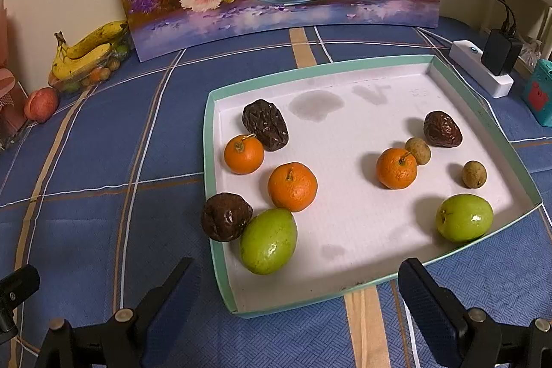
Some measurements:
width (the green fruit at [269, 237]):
1.5 in
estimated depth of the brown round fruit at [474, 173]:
7.9 in
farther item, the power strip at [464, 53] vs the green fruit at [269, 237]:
the power strip
